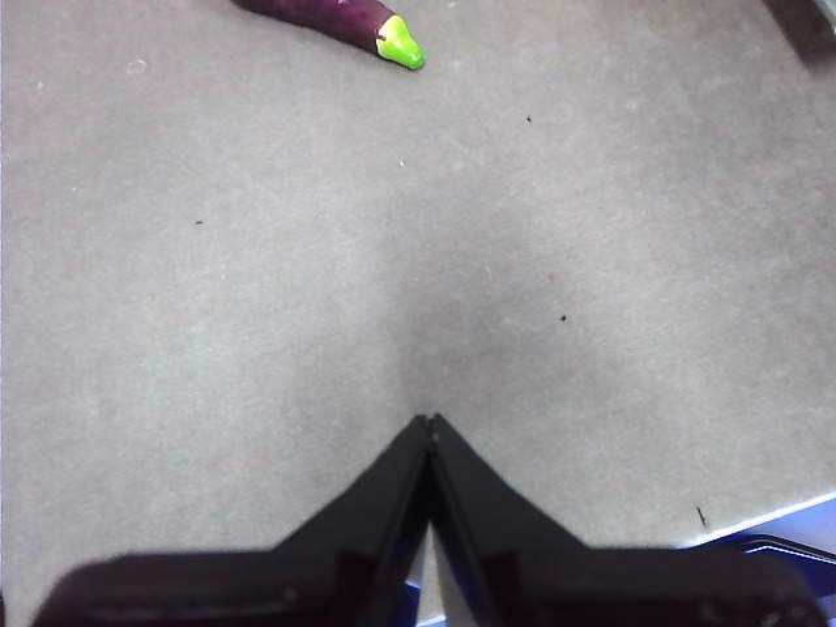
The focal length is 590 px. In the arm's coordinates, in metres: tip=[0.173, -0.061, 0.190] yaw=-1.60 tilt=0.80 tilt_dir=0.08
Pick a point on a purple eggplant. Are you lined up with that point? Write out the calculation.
Purple eggplant: at (367, 25)
Going straight down, the gripper lands at: (474, 534)
Gap right in the image ≈ -0.054 m
Gap up in the image ≈ 0.310 m
Image right, in the arm's axes = (cos(yaw), sin(yaw)) = (cos(-1.60), sin(-1.60)) = (-0.029, -1.000)
Image up, in the arm's axes = (-sin(yaw), cos(yaw)) = (1.000, -0.029)
Move = gap right × image right + gap up × image up = -0.054 × (-0.029, -1.000) + 0.310 × (1.000, -0.029) = (0.312, 0.045) m
Target = tip + move = (0.173, -0.061) + (0.312, 0.045) = (0.485, -0.016) m
Length of the move = √(0.312² + 0.045²) = 0.315 m
Lined up (within 0.02 m)? 0.315 ≥ 0.02, so no
